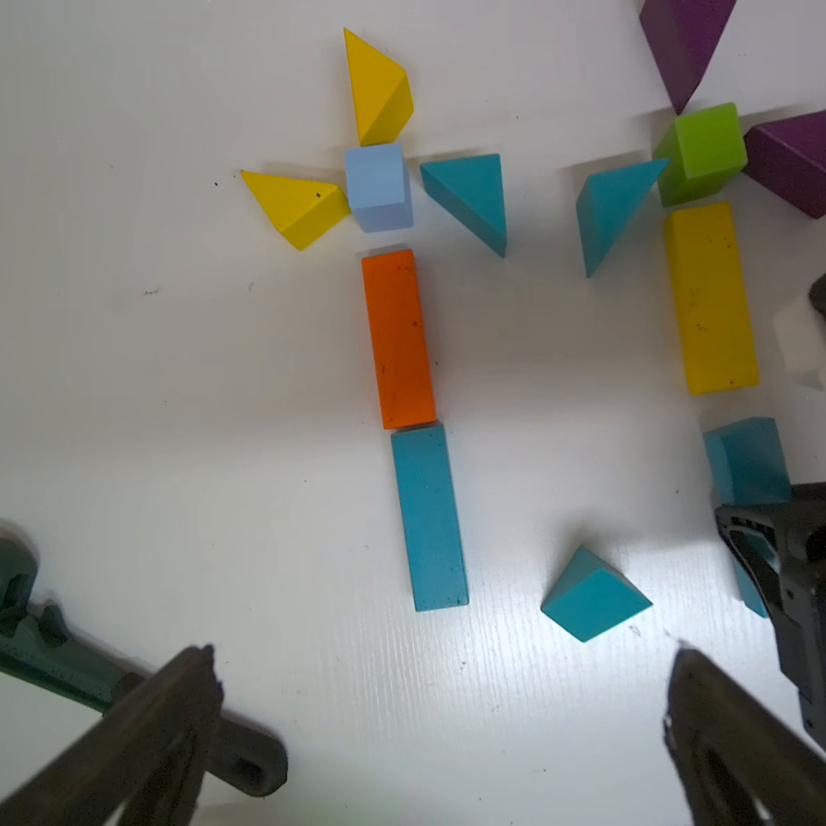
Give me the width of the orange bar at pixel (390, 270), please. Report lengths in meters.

0.029 meters, roughly.

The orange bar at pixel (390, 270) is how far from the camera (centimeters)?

Approximately 25.0 centimeters.

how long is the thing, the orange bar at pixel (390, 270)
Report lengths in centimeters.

8.8 centimeters or so.

